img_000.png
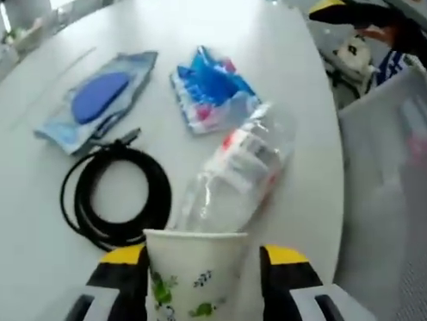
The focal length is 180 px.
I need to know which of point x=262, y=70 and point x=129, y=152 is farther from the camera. point x=262, y=70
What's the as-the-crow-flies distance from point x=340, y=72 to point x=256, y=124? 189.1 centimetres
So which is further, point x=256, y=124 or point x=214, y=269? point x=256, y=124
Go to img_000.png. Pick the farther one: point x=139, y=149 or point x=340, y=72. point x=340, y=72
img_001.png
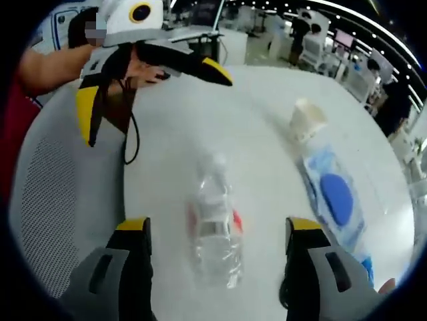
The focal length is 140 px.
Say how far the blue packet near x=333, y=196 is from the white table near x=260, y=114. 24.3 centimetres
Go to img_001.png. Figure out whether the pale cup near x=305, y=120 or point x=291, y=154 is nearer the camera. the pale cup near x=305, y=120
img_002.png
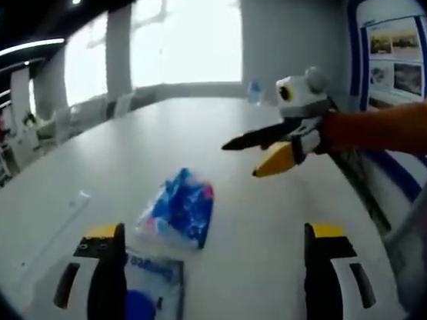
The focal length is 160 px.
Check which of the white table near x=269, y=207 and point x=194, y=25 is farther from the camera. point x=194, y=25
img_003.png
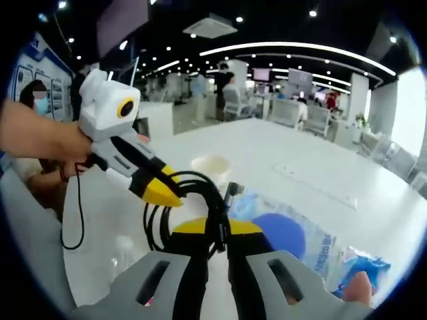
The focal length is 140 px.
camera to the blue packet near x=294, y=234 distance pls 18.6 centimetres
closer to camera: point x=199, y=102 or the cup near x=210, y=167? the cup near x=210, y=167
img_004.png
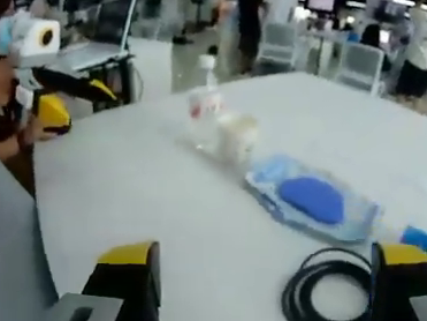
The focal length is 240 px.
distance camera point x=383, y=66 197.9 centimetres
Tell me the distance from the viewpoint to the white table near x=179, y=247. 28.9 centimetres
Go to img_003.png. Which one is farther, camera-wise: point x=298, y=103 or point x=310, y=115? point x=310, y=115
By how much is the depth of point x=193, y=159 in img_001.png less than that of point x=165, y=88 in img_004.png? 193.2 centimetres
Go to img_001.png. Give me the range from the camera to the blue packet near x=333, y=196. 18.6 centimetres
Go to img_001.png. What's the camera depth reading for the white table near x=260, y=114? 31.4 centimetres
